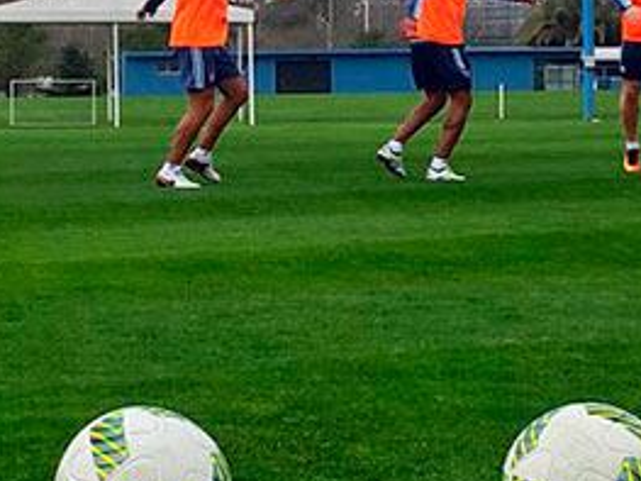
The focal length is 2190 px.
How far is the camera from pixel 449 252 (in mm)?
12687

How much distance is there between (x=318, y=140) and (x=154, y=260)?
16503mm

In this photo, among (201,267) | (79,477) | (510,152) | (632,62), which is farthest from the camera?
(510,152)

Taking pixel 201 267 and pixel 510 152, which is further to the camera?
pixel 510 152

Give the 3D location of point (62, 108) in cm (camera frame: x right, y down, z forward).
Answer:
(-642, -327, 5450)

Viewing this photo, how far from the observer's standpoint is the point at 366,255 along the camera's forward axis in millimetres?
12558

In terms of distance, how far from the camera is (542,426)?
4.77 m

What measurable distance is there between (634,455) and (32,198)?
1313 centimetres

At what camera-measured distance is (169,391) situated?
805cm

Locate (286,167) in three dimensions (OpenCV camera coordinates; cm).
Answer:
(-33, -72, 2151)

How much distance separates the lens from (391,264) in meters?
12.1

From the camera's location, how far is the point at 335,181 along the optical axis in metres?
19.0

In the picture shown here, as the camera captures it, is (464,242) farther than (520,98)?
No

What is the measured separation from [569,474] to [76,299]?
21.0ft

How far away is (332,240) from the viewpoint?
13426 mm

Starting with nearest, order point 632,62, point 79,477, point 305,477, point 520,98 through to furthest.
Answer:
1. point 79,477
2. point 305,477
3. point 632,62
4. point 520,98

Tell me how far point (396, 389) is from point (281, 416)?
0.69 m

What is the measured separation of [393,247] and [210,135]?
6.39 m

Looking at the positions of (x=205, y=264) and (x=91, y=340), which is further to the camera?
(x=205, y=264)

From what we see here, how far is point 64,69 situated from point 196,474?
74297mm

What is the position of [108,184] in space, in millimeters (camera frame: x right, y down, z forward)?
(-1852, -490, 19183)

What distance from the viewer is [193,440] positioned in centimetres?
482

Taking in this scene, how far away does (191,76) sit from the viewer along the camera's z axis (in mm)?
18561
